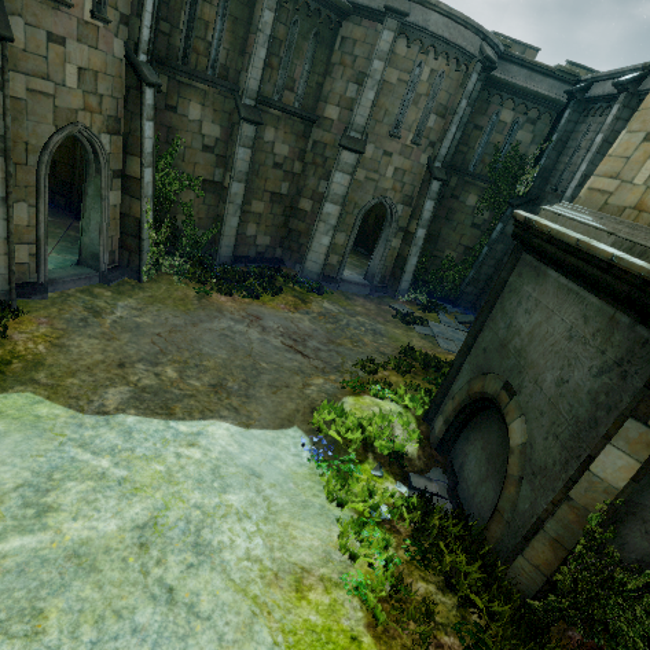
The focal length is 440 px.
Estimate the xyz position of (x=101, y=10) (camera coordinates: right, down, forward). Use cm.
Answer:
(-496, -690, 994)

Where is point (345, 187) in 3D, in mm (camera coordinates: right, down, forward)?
(759, -5302, 17579)

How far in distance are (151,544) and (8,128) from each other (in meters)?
8.46

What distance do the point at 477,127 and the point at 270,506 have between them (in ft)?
61.9

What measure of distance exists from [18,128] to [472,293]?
18419mm

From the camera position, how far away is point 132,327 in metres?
10.7

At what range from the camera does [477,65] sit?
57.8 ft

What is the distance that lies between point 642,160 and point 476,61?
12.8m

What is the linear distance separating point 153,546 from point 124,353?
17.3 feet

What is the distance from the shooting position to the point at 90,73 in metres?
10.2

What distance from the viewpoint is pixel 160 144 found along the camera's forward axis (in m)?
13.9

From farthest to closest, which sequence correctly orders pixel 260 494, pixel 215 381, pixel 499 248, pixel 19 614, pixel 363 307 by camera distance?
pixel 499 248, pixel 363 307, pixel 215 381, pixel 260 494, pixel 19 614

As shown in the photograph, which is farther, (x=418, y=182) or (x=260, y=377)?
(x=418, y=182)

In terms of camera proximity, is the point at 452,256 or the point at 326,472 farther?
the point at 452,256

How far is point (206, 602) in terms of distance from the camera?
15.9 feet

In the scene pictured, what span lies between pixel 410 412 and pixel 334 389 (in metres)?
1.89

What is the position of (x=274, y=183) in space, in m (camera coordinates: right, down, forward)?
(-2.03, -5.47, 17.47)

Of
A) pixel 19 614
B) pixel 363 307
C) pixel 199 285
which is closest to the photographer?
pixel 19 614

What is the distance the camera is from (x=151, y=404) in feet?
26.8

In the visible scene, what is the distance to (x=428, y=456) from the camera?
373 inches

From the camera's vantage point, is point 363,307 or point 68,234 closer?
point 68,234

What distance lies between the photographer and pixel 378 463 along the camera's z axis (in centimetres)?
879

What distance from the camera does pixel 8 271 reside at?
9.44m
